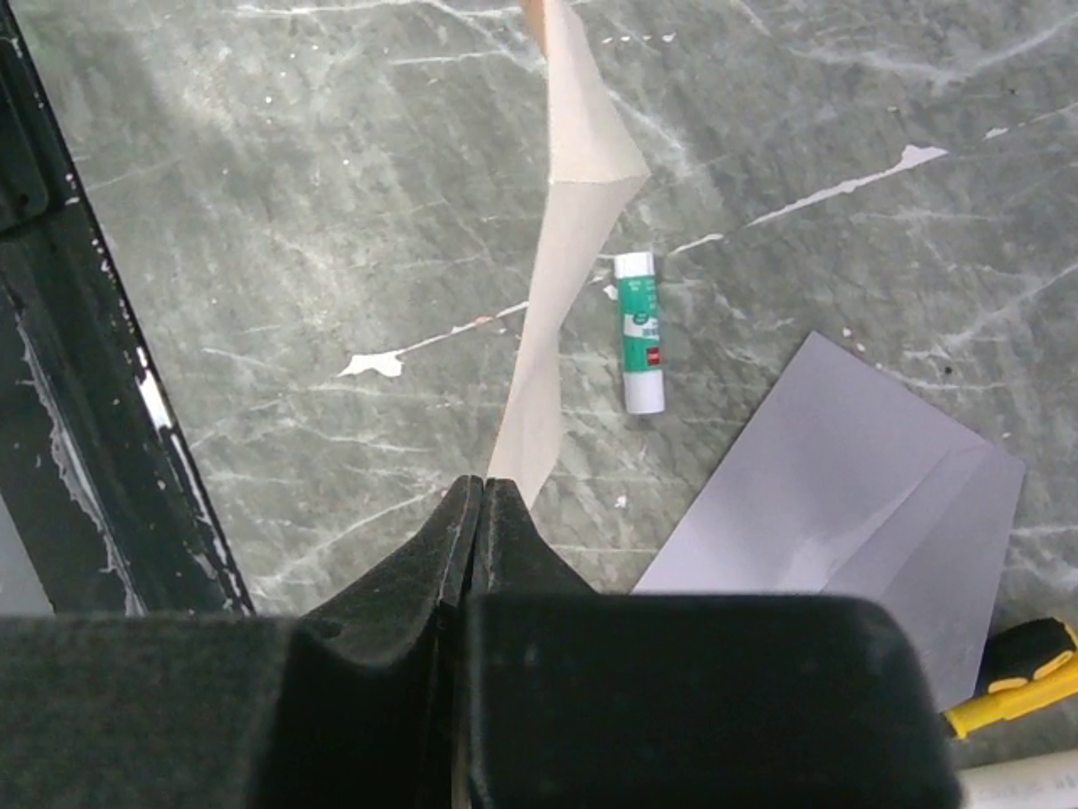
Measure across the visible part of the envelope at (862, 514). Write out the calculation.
Physical span: about 15.2 cm
Endpoints: (723, 462), (1000, 566)
Apparent span = sqrt((1000 - 723)^2 + (566 - 462)^2) = 296 px
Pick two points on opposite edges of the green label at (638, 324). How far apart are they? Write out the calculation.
Physical span: about 4.6 cm
Endpoints: (636, 279), (642, 371)
Apparent span = sqrt((642 - 636)^2 + (371 - 279)^2) = 92 px
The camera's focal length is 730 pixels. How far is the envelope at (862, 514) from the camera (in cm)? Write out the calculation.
Depth = focal length * physical span / apparent span = 730 * 15.2 / 296 = 37.5 cm
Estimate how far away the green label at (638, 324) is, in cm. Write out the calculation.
Depth = focal length * physical span / apparent span = 730 * 4.6 / 92 = 36.5 cm
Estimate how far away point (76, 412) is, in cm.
42.1
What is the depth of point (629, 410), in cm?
37.6
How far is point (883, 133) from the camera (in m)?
0.360
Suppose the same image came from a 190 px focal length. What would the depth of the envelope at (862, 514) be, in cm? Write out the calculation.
Depth = focal length * physical span / apparent span = 190 * 15.2 / 296 = 9.8 cm
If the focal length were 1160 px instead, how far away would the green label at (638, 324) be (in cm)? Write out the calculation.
Depth = focal length * physical span / apparent span = 1160 * 4.6 / 92 = 58.0 cm
